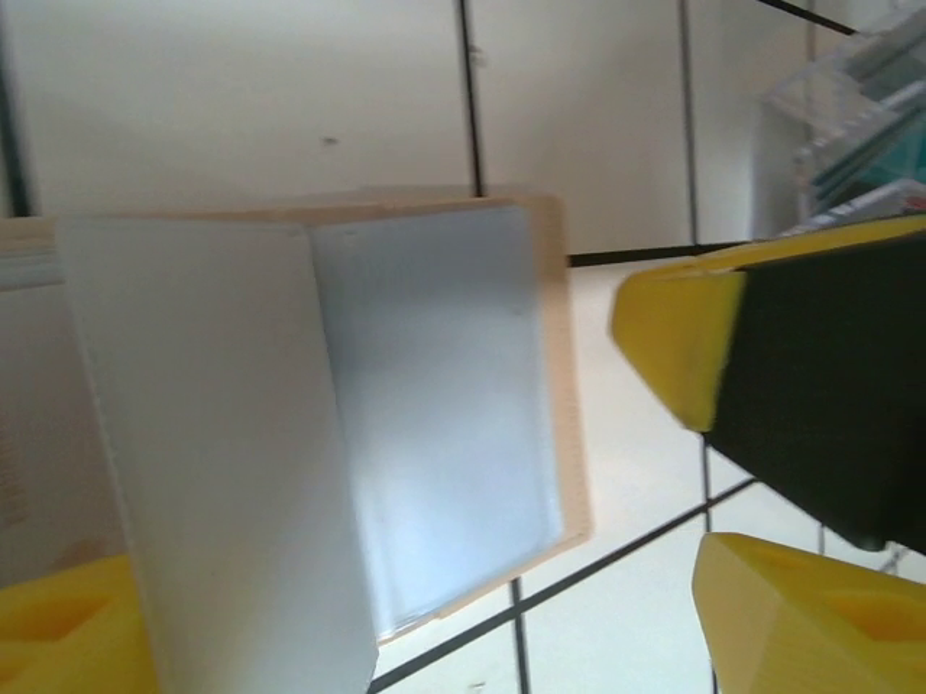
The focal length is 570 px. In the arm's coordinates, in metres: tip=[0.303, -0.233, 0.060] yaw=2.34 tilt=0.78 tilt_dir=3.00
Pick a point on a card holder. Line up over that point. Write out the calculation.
Card holder: pixel (434, 420)
Where the gripper would land: (352, 501)
Offset right in the image ~ 0.022 m
Offset up in the image ~ 0.016 m
Image right, in the arm's axes = (cos(yaw), sin(yaw)) = (cos(2.34), sin(2.34)) = (-0.696, 0.718)
Image up, in the arm's axes = (-sin(yaw), cos(yaw)) = (-0.718, -0.696)
Move = offset right * image right + offset up * image up = 0.022 * (-0.696, 0.718) + 0.016 * (-0.718, -0.696) = (-0.027, 0.005) m
New position = tip + move = (0.303, -0.233) + (-0.027, 0.005) = (0.276, -0.228) m
Length of the move = sqrt((-0.027)**2 + 0.005**2) = 0.027 m
Lined up already (within 0.02 m)? 0.027 >= 0.02, so no
